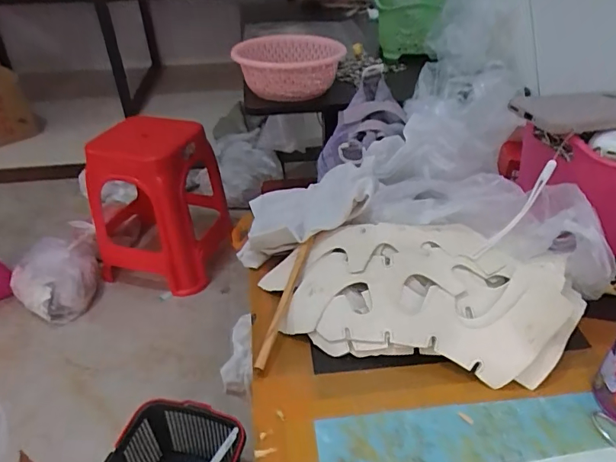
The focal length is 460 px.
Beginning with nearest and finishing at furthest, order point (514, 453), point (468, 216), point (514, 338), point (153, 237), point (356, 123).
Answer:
1. point (514, 453)
2. point (514, 338)
3. point (468, 216)
4. point (356, 123)
5. point (153, 237)

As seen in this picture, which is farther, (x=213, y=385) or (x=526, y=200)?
(x=213, y=385)

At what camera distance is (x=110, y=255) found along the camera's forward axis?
1.510m

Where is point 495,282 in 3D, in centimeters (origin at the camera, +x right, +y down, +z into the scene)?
(16.9, 4.6, 41.3)

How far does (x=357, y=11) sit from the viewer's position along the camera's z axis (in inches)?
62.31

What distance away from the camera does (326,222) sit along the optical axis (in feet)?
1.639

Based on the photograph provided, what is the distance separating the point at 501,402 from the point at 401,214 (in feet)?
0.657

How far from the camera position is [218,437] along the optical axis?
1.013 metres

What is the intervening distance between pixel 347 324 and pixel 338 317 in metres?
0.010

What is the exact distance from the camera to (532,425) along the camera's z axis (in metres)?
0.345

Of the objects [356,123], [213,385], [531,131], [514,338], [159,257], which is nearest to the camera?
[514,338]

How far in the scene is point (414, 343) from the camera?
1.282 feet

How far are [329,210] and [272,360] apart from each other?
184 millimetres

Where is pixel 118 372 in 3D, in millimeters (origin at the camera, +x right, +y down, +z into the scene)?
(-529, 395, 1280)

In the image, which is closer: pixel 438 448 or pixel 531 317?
pixel 438 448

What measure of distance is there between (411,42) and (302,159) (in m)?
1.103

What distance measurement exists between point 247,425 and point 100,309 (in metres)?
0.704

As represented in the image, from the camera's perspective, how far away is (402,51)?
3.745ft

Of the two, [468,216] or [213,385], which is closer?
[468,216]

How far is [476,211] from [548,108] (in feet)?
0.489

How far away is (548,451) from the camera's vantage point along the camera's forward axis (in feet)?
1.078

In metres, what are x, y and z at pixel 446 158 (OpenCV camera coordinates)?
(0.172, -0.090, 0.571)

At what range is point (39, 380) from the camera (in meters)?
1.261
